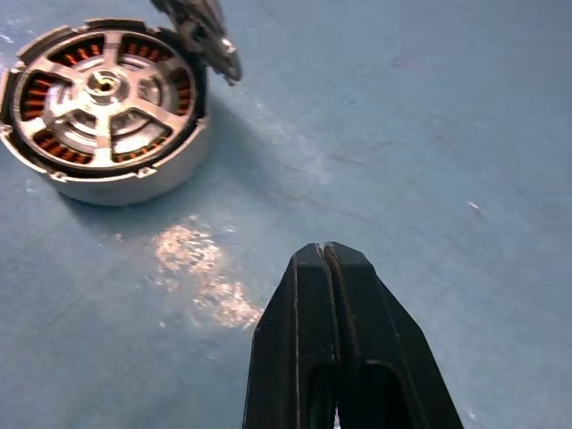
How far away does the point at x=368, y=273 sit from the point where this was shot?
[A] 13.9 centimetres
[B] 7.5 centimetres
B
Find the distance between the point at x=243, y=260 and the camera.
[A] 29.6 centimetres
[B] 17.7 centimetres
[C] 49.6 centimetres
B
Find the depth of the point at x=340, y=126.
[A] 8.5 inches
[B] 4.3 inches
A
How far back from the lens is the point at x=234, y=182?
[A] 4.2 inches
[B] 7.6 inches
B
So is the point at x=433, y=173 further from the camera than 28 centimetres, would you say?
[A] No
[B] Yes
A
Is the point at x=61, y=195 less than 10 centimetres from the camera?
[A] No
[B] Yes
A
